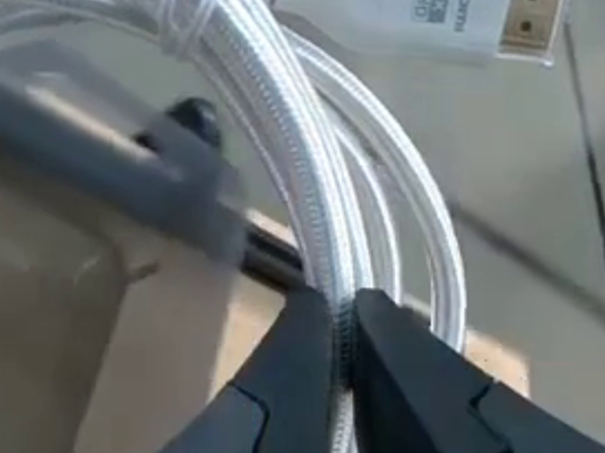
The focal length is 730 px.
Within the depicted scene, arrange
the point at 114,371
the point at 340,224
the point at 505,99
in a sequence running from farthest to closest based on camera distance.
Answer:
1. the point at 505,99
2. the point at 114,371
3. the point at 340,224

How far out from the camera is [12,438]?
0.285 metres

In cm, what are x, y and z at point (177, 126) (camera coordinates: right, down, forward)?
(-6.2, -5.0, 35.7)

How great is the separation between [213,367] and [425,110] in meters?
2.061

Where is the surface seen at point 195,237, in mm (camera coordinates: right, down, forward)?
(-55, 6, 373)

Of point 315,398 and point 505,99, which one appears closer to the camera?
point 315,398

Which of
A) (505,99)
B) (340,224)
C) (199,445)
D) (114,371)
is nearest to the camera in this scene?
(199,445)

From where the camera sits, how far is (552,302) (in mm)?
2377

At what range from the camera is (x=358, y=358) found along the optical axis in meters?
0.094

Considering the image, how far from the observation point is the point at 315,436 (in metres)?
0.066

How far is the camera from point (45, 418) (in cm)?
29.6

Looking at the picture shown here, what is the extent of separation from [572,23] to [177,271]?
3610mm

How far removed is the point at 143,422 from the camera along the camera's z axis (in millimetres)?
322

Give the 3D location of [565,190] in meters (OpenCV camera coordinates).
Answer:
(1.005, -0.138, 2.791)

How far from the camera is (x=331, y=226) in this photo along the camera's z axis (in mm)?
104

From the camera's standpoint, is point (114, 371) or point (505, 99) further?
point (505, 99)

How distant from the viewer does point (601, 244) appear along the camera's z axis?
2.814 m

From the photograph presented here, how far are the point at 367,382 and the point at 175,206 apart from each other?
10.93 inches

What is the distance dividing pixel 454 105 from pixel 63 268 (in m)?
2.280

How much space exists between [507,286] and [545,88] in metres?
1.208

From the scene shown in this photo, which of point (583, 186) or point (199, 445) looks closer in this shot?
point (199, 445)

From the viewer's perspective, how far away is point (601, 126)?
3238 mm

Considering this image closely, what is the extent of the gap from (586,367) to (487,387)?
8.138 ft
